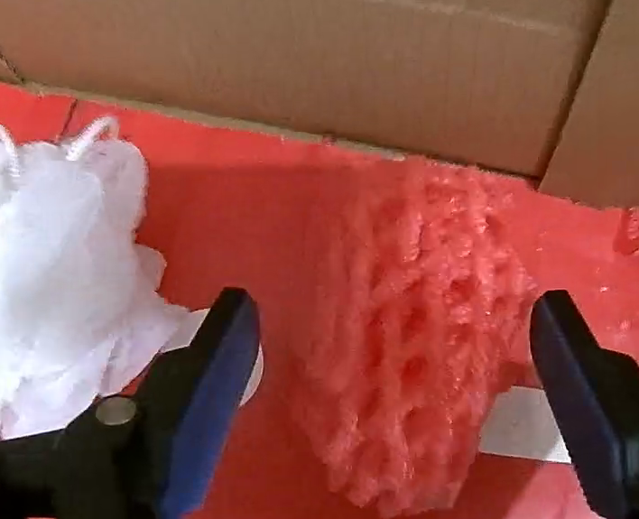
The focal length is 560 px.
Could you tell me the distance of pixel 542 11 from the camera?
0.098 meters

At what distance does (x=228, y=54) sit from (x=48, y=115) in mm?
102

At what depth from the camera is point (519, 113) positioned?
0.134 m

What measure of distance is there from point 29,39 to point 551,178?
18.5cm

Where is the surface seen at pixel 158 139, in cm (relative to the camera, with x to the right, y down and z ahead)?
(-5.9, -4.1, 19.2)

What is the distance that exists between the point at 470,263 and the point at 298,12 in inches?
2.78

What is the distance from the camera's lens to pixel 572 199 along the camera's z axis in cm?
16.2

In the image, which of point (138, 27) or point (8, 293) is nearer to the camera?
point (8, 293)

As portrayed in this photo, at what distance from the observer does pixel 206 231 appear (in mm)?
179

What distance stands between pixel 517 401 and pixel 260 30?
0.124m

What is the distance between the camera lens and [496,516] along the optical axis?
14.1 centimetres

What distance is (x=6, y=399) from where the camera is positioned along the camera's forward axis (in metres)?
0.123

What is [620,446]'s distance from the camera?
0.070 m

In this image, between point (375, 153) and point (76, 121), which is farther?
point (76, 121)

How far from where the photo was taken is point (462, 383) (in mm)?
114

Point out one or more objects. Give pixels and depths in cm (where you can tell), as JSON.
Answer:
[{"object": "white pouf", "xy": [17, 277], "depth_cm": 11.5}, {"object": "red foam net", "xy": [412, 331]}]

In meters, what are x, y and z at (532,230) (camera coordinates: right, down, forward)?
(0.066, -0.008, 0.163)

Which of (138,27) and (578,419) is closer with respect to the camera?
(578,419)
